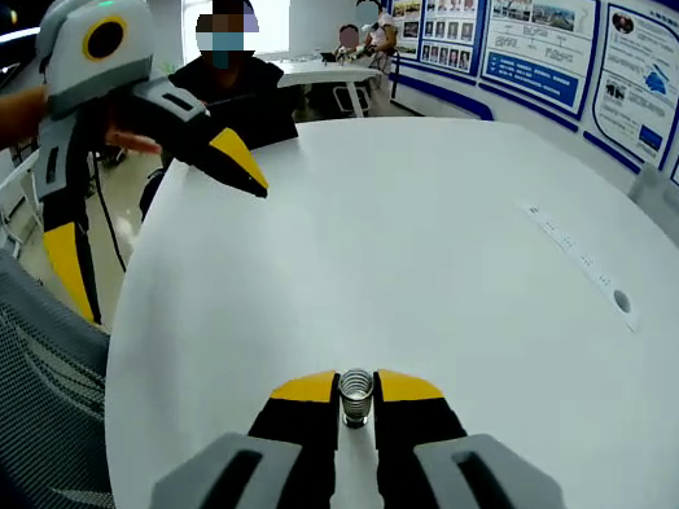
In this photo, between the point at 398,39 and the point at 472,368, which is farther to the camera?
the point at 398,39

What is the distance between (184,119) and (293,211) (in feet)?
0.715

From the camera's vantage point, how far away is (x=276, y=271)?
0.271 metres

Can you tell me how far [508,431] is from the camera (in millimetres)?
145

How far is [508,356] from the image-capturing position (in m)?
0.194

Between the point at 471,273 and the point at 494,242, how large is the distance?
2.92 inches

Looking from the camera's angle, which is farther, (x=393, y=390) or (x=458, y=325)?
(x=458, y=325)

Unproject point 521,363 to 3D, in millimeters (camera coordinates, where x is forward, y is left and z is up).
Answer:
(187, -157, -98)

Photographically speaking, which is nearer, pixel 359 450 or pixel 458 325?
pixel 359 450

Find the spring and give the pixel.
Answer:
(355, 396)

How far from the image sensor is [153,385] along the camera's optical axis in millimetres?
172

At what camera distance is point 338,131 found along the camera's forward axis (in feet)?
1.898

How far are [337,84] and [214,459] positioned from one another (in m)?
2.476

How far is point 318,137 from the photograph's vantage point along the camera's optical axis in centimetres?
54.7

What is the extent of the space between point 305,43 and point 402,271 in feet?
15.175

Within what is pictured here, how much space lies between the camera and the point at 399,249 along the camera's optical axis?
0.963ft

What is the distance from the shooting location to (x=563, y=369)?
17.4cm

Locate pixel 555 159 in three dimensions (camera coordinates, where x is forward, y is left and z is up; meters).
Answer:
(0.567, -0.613, 0.267)
